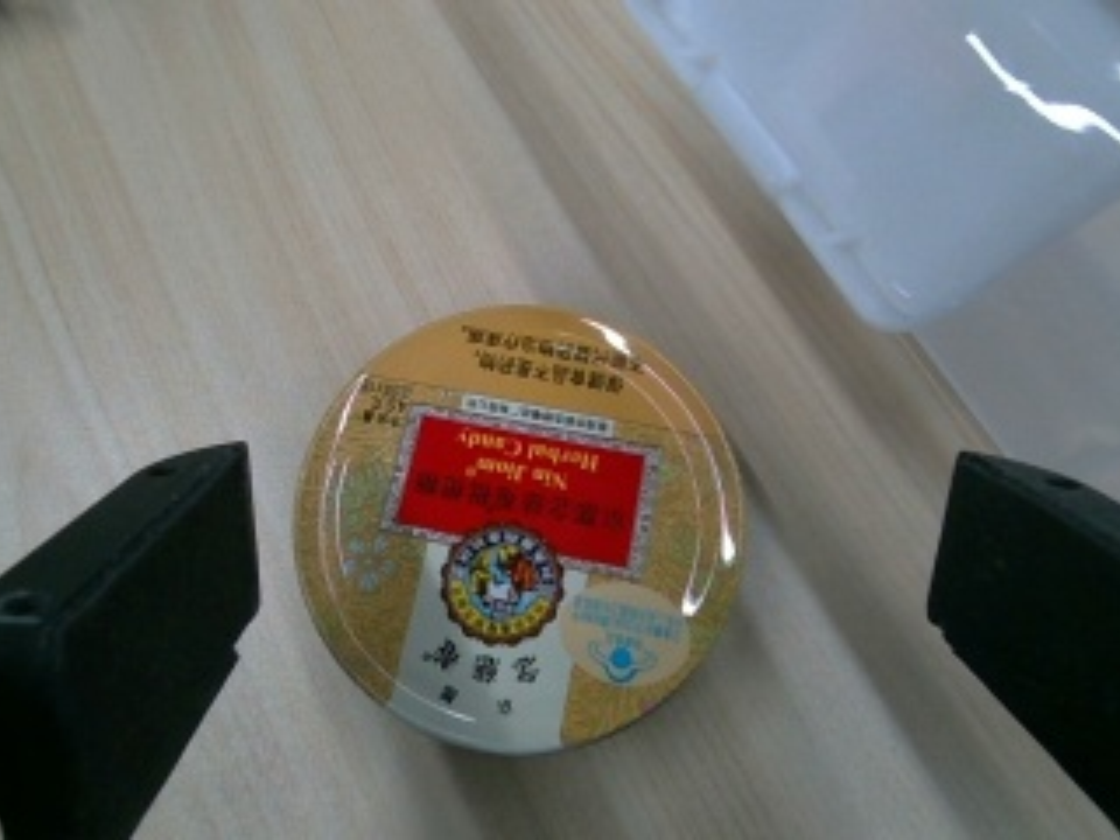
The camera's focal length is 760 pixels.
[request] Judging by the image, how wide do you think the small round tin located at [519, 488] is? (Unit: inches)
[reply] 2.7in
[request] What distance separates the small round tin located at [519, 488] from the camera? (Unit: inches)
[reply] 4.7in
